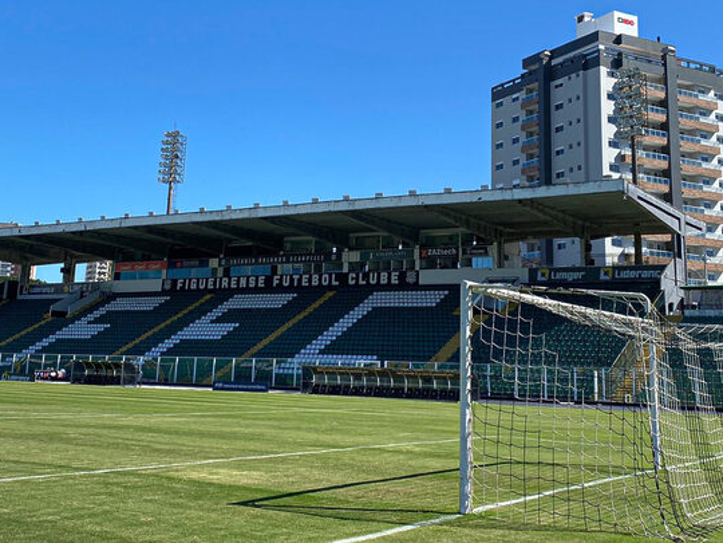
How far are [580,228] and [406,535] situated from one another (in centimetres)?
4180

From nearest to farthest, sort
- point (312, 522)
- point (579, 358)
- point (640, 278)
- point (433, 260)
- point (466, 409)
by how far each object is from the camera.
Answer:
point (312, 522) → point (466, 409) → point (579, 358) → point (640, 278) → point (433, 260)

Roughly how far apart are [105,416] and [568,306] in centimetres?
1102

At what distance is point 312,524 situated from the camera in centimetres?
547

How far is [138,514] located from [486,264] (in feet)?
133

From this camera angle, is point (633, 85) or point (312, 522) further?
point (633, 85)

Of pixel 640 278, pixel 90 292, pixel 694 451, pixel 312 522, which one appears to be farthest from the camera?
pixel 90 292

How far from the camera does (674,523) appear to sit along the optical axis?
6.11 m

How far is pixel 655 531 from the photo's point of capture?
228 inches

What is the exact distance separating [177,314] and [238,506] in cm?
4531

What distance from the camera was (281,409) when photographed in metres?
20.2

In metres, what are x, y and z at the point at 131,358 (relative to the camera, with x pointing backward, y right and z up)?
(-36.70, -12.33, -4.67)

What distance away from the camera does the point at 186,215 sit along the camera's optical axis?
46609 millimetres

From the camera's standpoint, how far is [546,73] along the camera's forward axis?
259 feet

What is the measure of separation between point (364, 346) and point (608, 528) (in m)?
33.4

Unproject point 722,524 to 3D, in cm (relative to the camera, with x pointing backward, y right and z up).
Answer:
(-617, 324, -227)

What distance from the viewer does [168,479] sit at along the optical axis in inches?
287

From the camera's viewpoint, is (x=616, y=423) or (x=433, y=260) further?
(x=433, y=260)

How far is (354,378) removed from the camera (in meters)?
33.0

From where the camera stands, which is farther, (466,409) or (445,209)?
(445,209)

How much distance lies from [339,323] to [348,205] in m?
7.40

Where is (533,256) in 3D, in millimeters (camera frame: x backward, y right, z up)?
(-78141, 19611, 1674)

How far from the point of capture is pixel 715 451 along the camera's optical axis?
11.7 metres
